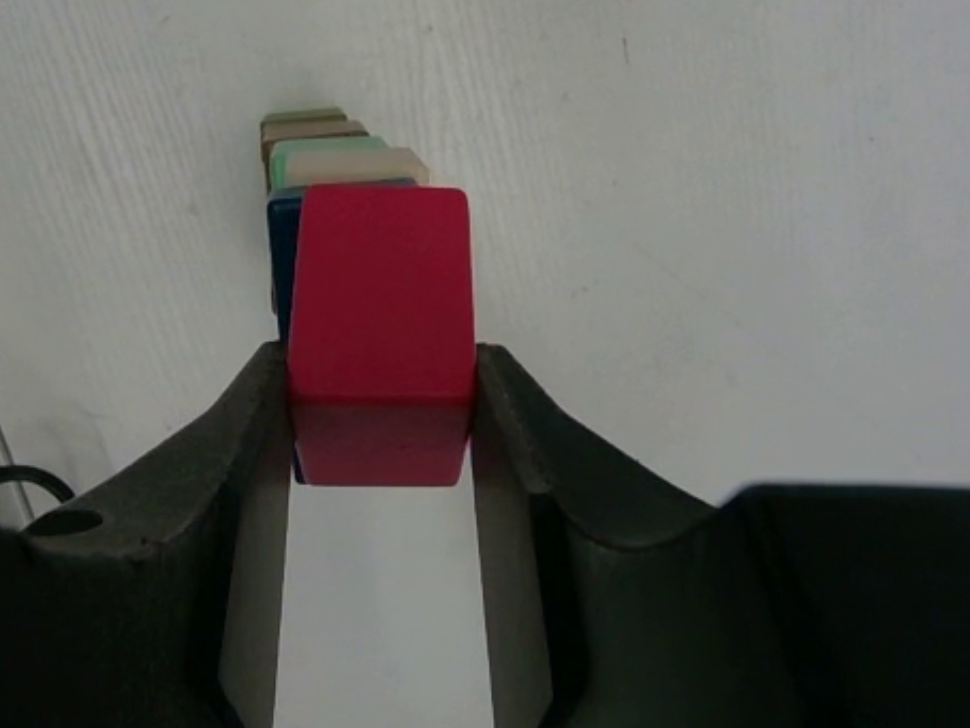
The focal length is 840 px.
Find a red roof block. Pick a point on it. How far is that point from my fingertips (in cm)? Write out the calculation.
Where the fingertips would meet: pixel (389, 341), depth ≈ 14.9 cm
Red roof block: pixel (383, 327), depth ≈ 13.7 cm
Forward = object depth - fingertip depth = 13.7 - 14.9 = -1.2 cm
Right of the fingertips ≈ -0.1 cm
Down from the fingertips ≈ -0.4 cm
Total distance = √(forward² + right² + down²) = √((-1.2)² + (-0.1)² + (-0.4)²) = 1.3 cm
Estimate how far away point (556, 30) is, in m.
0.32
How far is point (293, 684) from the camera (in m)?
0.37
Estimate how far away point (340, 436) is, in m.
0.14
